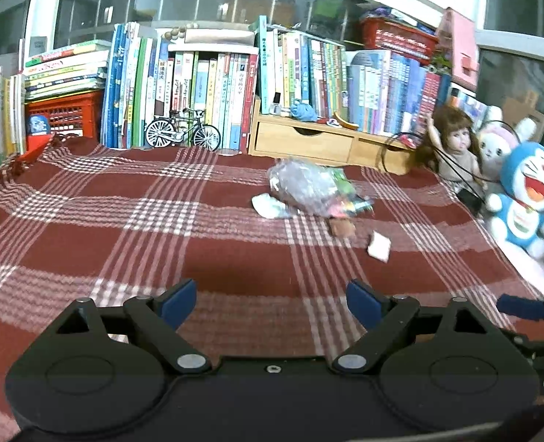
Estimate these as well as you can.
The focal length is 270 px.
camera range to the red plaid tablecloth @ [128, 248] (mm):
273
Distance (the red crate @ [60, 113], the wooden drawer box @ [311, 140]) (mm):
617
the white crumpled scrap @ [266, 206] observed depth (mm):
379
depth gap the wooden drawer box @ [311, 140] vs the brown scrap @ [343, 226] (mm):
262
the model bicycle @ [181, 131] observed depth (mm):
587
